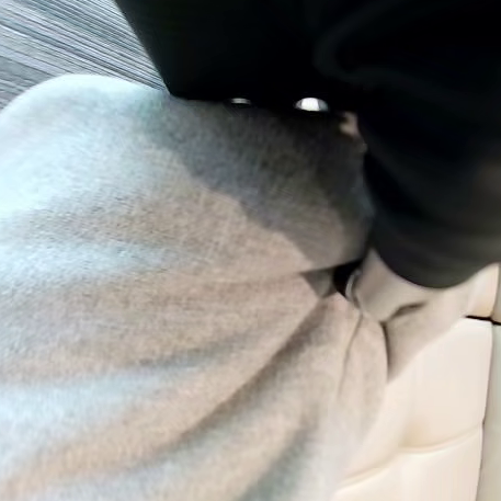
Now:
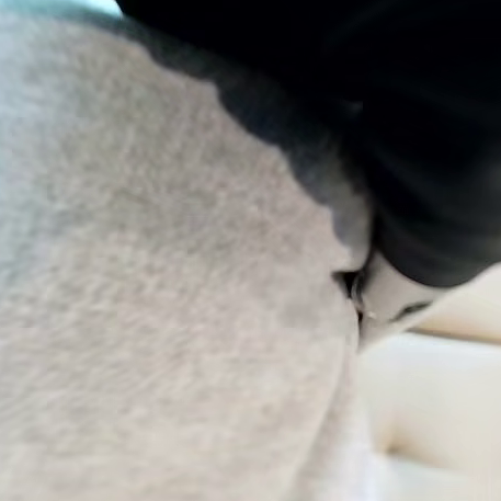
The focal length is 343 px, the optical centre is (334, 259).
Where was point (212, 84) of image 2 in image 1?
out of view
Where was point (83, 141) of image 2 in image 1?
out of view
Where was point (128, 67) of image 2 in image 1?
out of view
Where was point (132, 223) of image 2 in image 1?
out of view
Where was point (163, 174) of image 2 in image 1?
out of view
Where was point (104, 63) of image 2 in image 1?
out of view
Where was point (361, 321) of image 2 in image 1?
on the gripper
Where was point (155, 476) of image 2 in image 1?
out of view
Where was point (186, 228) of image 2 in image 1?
out of view
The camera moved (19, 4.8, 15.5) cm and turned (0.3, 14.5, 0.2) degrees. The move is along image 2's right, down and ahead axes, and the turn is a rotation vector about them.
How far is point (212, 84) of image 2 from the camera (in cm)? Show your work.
Match in image 1: out of view, so can't triangulate
Depth by eye ~ 7.7 cm
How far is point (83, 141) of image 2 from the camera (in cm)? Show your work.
Match in image 1: out of view, so can't triangulate
Depth by eye ~ 7.2 cm
